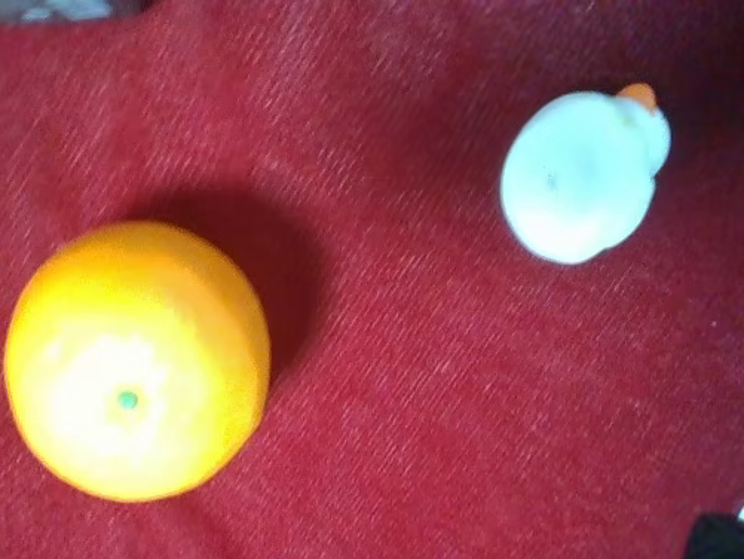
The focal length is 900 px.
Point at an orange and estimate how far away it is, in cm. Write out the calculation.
Position in the image: (138, 362)
Edge pixels: (137, 222), (137, 501)
Size in the image = 501 - 222 = 279 px
Physical size ≈ 7.8 cm
Distance from the camera = focal length · physical size / size in the image = 900 · 7.8 / 279 = 25.2 cm
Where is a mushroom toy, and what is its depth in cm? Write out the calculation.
Position in the image: (581, 177)
Edge pixels: (550, 261), (607, 95)
Size in the image = √((607 - 550)² + (261 - 95)²) = 176 px
Physical size ≈ 5.0 cm
Distance from the camera = focal length · physical size / size in the image = 900 · 5.0 / 176 = 25.6 cm
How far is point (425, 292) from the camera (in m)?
0.302
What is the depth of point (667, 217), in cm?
29.8
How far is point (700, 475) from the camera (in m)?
0.317
